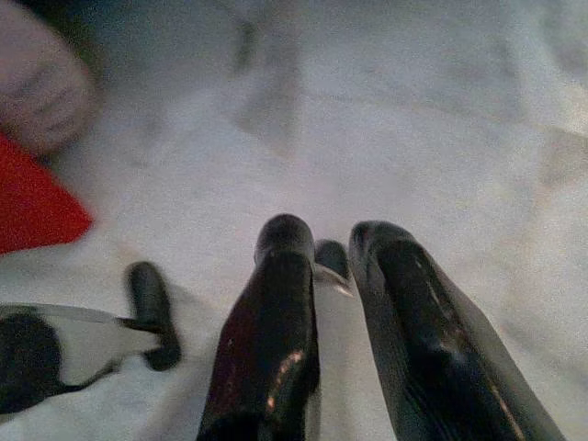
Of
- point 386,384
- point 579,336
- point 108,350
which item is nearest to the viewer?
point 386,384

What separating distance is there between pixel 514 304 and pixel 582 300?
0.09 m

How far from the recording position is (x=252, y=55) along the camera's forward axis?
0.67 m

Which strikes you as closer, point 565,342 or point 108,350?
point 108,350

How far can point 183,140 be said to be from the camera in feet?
2.24

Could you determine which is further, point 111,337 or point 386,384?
point 111,337

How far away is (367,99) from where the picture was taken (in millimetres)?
623

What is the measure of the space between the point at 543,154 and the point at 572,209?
0.10m

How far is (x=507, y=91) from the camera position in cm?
59.2

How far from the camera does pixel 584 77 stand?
1.891 ft

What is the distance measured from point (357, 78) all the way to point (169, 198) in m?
0.39

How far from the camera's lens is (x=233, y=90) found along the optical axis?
2.197ft

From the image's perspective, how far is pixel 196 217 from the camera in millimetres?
654

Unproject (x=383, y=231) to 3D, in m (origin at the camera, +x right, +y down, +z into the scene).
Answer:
(0.021, 0.004, 0.087)

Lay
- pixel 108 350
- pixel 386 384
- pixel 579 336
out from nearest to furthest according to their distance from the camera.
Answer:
pixel 386 384
pixel 108 350
pixel 579 336

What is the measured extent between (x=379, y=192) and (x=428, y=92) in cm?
18.4

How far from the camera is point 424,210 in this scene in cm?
59.8

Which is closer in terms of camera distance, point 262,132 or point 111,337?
point 111,337

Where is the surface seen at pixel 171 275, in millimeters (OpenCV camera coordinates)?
(-213, 104, 653)

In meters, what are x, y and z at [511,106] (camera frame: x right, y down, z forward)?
(0.350, -0.175, 0.589)

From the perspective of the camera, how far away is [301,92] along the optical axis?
64.1cm

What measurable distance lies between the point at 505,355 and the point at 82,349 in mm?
430

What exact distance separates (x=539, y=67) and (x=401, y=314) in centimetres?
69.3
